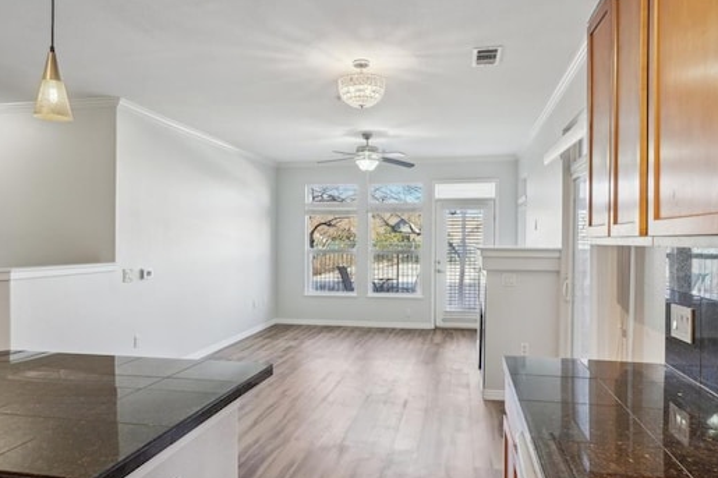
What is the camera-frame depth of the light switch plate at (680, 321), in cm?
161.7
